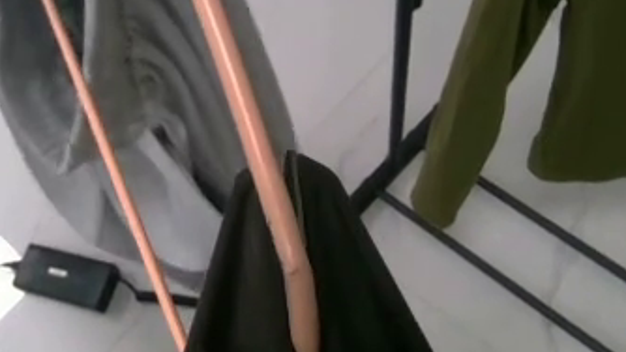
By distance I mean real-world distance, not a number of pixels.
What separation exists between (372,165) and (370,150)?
3.5 cm

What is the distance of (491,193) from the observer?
124.1 cm

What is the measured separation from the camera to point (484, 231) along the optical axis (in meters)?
1.21

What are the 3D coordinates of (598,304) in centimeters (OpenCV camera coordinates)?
(49.7, 22.6, 113.4)

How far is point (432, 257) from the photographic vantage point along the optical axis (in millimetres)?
1194

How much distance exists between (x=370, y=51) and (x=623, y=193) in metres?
0.59

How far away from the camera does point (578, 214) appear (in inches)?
47.79

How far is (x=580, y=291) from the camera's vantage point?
1.15m

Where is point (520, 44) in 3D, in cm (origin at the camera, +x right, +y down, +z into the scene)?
(19.0, -12.3, 59.9)

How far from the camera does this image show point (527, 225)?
1.21 meters

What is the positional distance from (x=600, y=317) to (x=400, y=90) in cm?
53.5

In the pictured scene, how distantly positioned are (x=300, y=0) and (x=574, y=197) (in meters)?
0.76

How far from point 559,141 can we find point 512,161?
1.778 feet

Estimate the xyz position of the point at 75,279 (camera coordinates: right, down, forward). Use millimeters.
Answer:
(-464, 202, 1134)

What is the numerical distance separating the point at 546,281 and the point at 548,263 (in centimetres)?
3.7

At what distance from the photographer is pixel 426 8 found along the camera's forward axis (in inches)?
57.45

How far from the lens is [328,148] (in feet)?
4.33

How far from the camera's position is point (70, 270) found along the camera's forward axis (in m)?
1.14
